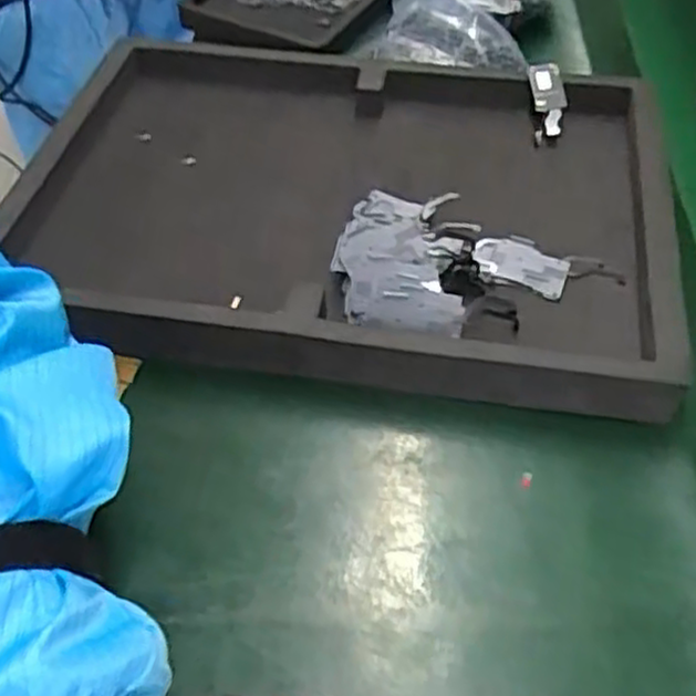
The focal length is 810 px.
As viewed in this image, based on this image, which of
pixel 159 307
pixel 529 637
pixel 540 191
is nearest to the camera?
pixel 529 637

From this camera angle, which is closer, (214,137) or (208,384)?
(208,384)

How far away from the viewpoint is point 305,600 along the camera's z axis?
39.4cm

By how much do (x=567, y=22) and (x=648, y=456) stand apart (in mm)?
441

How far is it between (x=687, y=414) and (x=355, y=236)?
0.216 m

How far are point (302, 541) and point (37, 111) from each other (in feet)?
2.603

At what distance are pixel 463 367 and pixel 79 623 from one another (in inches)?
9.25

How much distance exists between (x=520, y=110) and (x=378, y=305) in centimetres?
24.0

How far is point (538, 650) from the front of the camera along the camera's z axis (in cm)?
37.6

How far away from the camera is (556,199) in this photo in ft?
1.814

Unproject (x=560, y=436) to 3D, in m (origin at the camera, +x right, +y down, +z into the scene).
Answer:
(0.118, 0.049, 0.451)

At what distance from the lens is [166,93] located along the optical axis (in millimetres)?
650

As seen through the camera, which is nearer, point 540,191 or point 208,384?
point 208,384

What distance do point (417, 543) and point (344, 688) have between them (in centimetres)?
7.8

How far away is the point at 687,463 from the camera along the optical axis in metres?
0.437

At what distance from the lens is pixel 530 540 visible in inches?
16.11

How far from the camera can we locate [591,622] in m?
0.383

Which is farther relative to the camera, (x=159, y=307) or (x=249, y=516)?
(x=159, y=307)

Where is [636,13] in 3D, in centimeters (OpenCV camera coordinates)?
(28.2, -32.6, 78.3)

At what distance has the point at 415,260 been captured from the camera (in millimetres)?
477

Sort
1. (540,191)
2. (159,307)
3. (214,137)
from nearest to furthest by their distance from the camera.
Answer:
(159,307) → (540,191) → (214,137)

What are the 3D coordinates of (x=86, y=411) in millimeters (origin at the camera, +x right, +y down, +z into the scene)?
(-111, 27, 345)

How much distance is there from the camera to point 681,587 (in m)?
0.388
